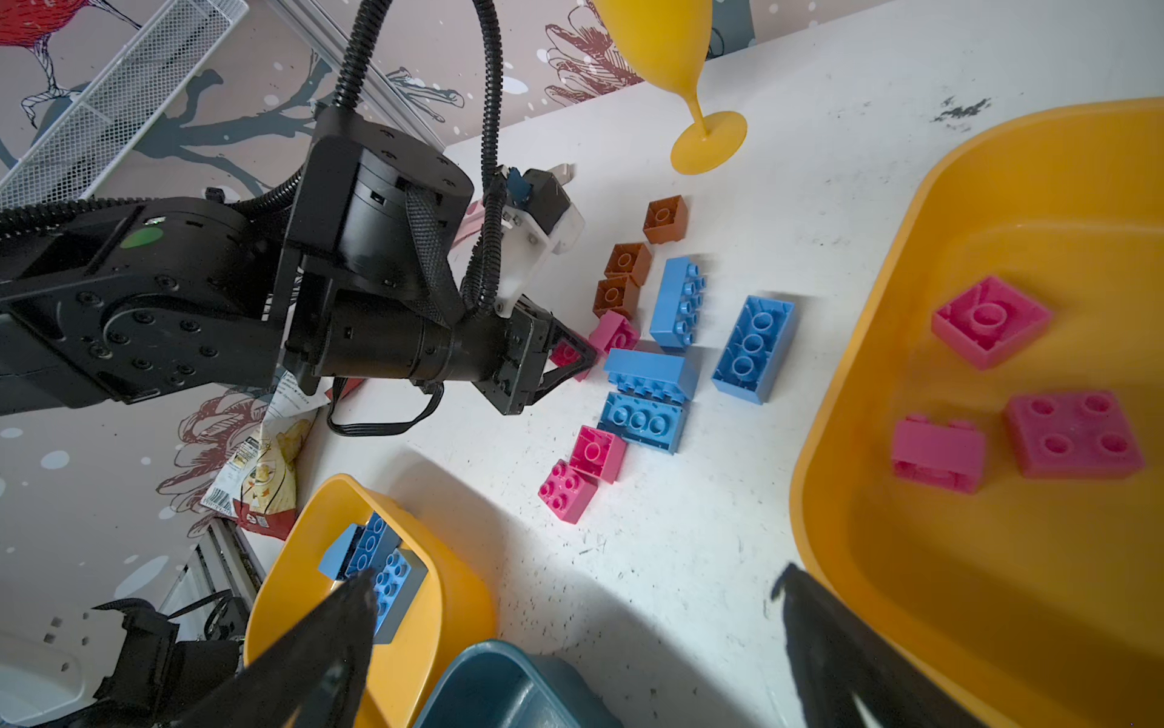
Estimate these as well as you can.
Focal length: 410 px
To set a sponge in the opposite half of the image from the pink brick near (992, 320), should the robot put it in the left or right half?
[a] left
[b] right
[a]
To drag the pink brick near (992, 320) away from the blue brick near (749, 362), should I pull it rightward in the picture?
[a] no
[b] yes
[b]
In a top-to-bottom list of what's in the photo, would the brown-orange studded plastic brick near (664, 225) be placed ahead of the blue brick near (749, 362)?
[a] yes
[b] no
[a]
